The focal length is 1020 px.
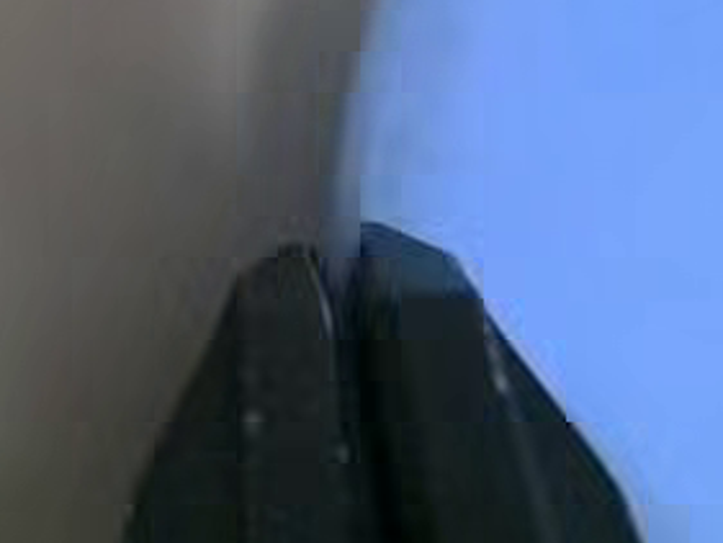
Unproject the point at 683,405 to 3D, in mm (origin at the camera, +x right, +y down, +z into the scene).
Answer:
(38, 16, 127)

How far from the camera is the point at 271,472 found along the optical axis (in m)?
0.066

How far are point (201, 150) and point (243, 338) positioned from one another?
1.68 inches

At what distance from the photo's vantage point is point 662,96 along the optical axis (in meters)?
0.130

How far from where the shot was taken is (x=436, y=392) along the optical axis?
0.233ft

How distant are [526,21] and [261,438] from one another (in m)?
0.072

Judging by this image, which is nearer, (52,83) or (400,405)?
(400,405)

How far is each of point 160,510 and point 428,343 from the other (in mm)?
23

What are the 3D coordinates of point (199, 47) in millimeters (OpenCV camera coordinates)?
(-19, -26, 116)

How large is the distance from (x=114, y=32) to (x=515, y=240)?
51 millimetres

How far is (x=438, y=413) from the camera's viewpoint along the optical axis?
2.75 inches

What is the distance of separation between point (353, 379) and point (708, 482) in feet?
0.220

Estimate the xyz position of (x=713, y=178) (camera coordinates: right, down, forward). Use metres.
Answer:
(0.043, -0.012, 0.133)

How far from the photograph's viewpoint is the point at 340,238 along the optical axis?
9.6 centimetres

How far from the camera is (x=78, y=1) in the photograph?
0.353 feet

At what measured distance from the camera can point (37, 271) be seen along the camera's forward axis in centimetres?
9.9

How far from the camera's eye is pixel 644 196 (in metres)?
0.127

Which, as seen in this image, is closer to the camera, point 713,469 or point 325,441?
point 325,441

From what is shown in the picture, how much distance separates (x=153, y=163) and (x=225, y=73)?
0.052 feet

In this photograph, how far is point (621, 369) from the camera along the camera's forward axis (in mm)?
124

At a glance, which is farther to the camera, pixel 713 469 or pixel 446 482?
pixel 713 469
